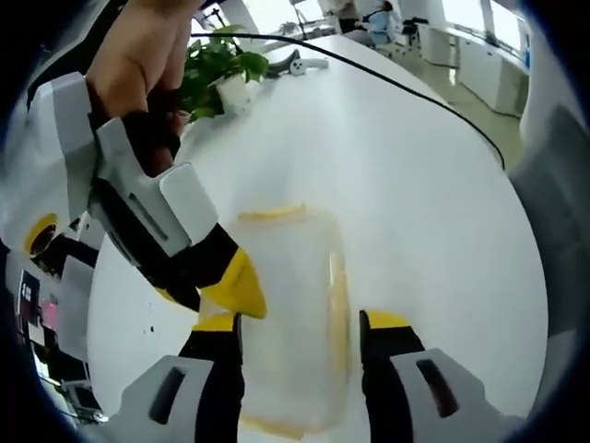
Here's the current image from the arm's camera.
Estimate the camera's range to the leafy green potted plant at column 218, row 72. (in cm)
roughly 35 cm
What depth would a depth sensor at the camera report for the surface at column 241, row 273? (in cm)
roughly 9 cm
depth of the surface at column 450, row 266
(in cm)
roughly 15 cm
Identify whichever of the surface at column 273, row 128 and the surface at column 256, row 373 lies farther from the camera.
the surface at column 273, row 128
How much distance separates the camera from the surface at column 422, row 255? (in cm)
roughly 17 cm
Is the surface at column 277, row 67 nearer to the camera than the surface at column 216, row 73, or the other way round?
the surface at column 216, row 73
